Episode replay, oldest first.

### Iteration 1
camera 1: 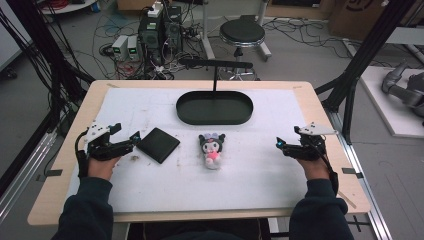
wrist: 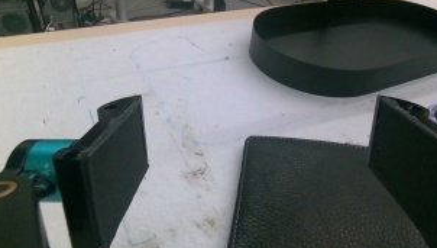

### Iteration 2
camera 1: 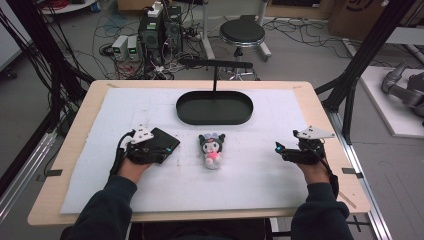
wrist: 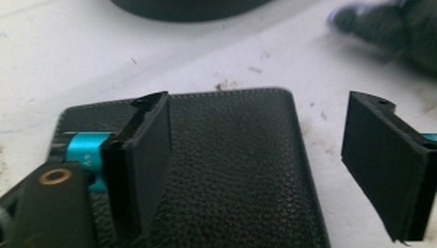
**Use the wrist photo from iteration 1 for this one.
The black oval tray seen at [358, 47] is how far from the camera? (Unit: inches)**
~14.8 inches

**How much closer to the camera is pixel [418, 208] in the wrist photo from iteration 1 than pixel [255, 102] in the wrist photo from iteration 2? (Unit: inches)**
3.1 inches

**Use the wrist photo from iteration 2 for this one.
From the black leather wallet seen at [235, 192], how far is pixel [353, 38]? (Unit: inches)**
~5.6 inches

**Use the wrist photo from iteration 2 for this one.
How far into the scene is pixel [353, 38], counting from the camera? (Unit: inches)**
~8.1 inches

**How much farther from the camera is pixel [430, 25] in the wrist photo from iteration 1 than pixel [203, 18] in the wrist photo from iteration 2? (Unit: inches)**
8.1 inches

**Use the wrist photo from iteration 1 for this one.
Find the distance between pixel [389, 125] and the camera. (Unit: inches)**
~3.7 inches

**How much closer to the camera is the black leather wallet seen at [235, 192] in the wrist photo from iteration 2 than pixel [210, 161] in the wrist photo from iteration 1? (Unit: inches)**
3.6 inches

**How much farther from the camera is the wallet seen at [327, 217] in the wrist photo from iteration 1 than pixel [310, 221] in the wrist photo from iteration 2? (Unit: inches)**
2.4 inches

